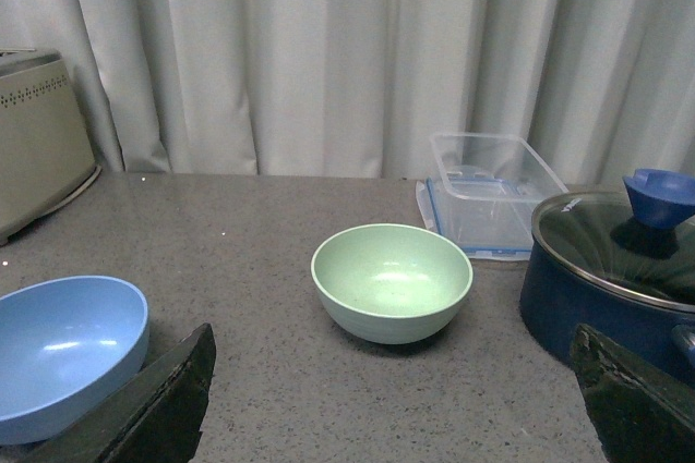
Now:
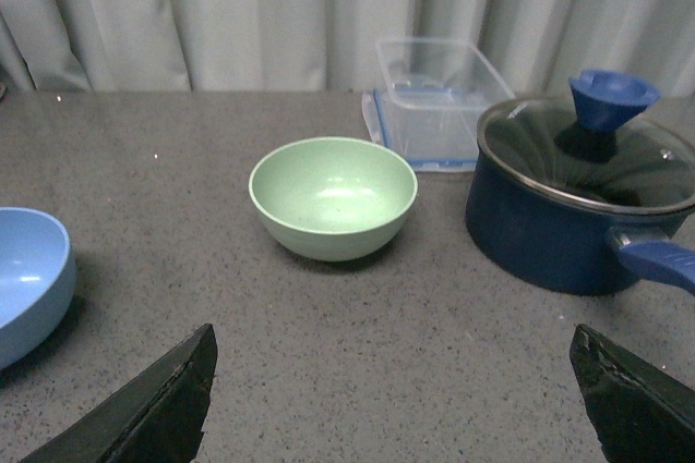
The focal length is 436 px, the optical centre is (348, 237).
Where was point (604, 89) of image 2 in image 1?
[660, 188]
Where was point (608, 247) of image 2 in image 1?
[676, 347]
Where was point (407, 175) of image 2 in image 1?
[462, 263]
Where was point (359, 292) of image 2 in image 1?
[413, 377]
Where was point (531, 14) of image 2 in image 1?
[580, 113]
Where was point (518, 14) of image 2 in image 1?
[567, 113]
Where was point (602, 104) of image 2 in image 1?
[659, 201]
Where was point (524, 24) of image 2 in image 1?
[573, 122]
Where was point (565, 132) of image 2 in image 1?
[621, 227]
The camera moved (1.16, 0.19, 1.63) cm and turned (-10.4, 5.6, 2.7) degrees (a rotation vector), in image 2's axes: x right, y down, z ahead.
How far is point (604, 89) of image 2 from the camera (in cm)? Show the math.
Match in image 1: (660, 188)
Lens distortion: small
With the camera's turn undone = (660, 188) rotated by (10.4, -5.6, -2.7) degrees = (606, 97)
Shift in y = 97 − 89 = 8 px, too small to triangulate
Depth ≈ 31.1 cm
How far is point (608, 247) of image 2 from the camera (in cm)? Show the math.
Match in image 1: (676, 347)
Lens distortion: small
With the camera's turn undone = (676, 347) rotated by (10.4, -5.6, -2.7) degrees = (609, 248)
Shift in x = 609 − 608 = 1 px, too small to triangulate
Depth ≈ 30.4 cm
